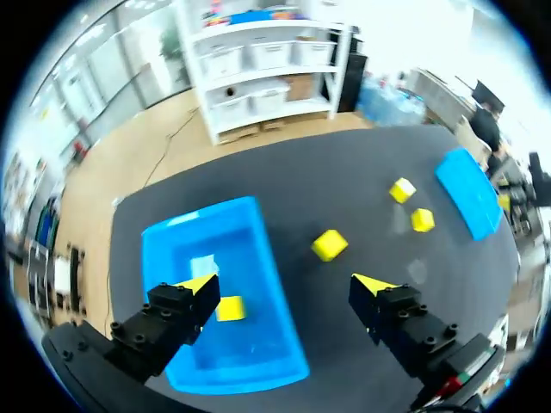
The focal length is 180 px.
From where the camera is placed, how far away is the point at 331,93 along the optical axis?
1.363m

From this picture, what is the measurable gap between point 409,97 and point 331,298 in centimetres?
195.7

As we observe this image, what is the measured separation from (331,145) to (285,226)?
0.692 ft

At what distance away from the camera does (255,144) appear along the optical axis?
1.389 metres

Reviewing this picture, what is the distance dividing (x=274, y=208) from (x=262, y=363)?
243mm

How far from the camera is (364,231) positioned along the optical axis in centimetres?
27.7

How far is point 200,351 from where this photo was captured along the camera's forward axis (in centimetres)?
18.4

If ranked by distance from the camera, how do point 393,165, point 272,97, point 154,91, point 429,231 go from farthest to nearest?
1. point 154,91
2. point 272,97
3. point 393,165
4. point 429,231

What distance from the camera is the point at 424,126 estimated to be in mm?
456

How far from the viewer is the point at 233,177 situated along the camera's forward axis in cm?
32.6

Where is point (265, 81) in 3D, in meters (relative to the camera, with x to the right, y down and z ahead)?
(-0.152, -1.071, 1.222)

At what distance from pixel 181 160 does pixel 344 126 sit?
1.515 meters

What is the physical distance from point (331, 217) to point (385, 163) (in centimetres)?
19.8

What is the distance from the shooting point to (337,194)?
30.9 cm

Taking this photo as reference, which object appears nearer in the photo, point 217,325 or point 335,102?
point 217,325

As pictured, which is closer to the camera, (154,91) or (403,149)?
(403,149)

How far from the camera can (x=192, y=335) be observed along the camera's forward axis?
6.5 centimetres

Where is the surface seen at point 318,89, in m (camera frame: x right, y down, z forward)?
(0.343, -1.221, 1.505)

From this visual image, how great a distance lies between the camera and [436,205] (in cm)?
30.1

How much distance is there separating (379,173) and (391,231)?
0.128 m

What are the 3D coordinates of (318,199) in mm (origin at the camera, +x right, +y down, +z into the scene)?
(58, -19, 304)

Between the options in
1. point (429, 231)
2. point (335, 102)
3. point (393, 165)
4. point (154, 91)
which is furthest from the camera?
point (154, 91)

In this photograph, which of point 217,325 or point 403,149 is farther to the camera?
point 403,149
